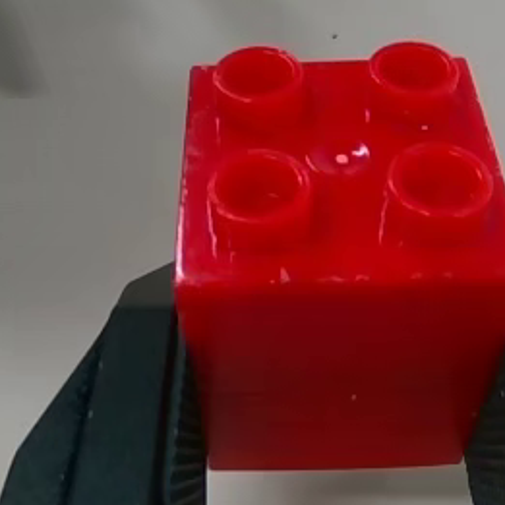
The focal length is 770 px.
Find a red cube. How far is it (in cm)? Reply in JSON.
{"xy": [355, 264], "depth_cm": 6.8}
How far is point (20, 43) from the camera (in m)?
0.180
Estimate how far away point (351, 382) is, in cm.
7.7
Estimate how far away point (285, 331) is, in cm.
7.2
